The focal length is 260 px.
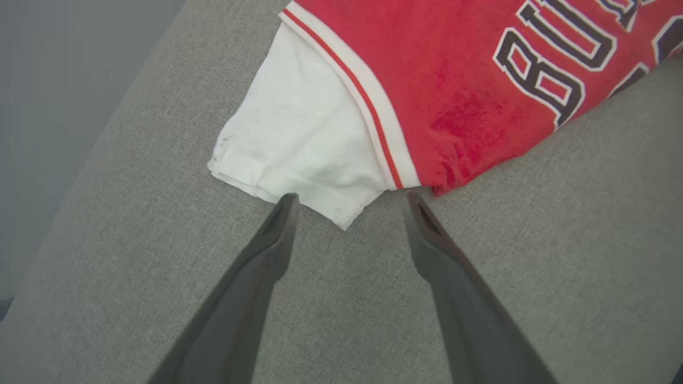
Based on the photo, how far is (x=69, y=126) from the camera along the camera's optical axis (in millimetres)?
347

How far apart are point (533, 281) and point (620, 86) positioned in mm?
128

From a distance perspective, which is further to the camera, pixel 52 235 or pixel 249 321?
pixel 52 235

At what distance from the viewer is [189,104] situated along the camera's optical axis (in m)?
0.202

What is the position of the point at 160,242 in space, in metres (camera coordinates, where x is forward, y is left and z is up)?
(0.188, 0.132, -0.043)

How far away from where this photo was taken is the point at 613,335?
0.158 meters

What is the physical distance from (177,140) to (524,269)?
0.850 feet

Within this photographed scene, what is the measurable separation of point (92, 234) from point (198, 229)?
0.333 ft

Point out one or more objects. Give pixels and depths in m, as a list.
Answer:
- white sleeve (298, 138): 0.174 m

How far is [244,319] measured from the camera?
0.202ft

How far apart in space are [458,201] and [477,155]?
0.102 ft

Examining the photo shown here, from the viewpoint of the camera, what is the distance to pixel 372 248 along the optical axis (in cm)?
16.8

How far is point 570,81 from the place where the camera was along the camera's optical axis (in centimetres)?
14.6

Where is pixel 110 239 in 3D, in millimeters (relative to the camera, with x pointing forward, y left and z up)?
(197, 180, -44)

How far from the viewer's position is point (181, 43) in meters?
0.217

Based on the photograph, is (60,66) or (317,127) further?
(60,66)

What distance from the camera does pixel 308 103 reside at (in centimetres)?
17.8

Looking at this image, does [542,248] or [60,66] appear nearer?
[542,248]
